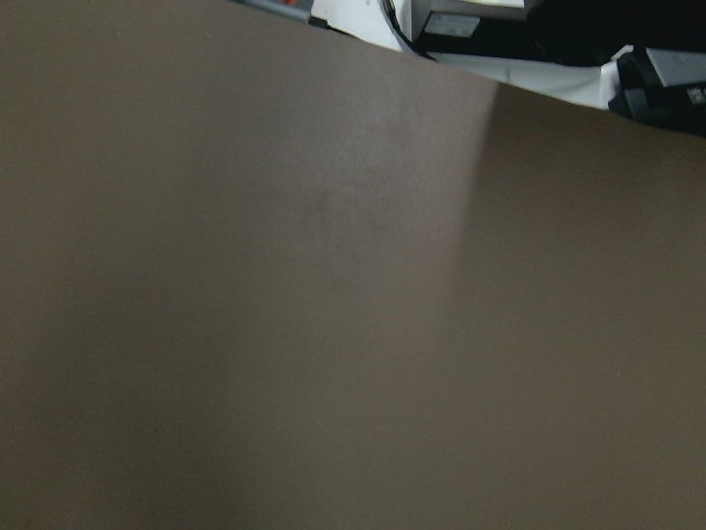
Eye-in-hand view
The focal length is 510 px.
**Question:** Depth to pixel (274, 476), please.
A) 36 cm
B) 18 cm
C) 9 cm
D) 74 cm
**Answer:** A)

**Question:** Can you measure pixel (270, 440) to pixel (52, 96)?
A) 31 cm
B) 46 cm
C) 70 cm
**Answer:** A)

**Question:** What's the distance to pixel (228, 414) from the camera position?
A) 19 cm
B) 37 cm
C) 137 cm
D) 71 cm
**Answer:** B)

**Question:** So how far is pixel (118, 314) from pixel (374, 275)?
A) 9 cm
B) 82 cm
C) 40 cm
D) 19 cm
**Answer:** D)

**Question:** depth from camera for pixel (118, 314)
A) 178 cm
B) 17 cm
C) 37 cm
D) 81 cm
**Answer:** C)

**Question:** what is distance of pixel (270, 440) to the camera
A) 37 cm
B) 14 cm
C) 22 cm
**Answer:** A)

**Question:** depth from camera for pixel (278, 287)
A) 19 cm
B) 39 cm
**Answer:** B)

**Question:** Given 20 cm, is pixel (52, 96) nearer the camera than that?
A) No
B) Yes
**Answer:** A)

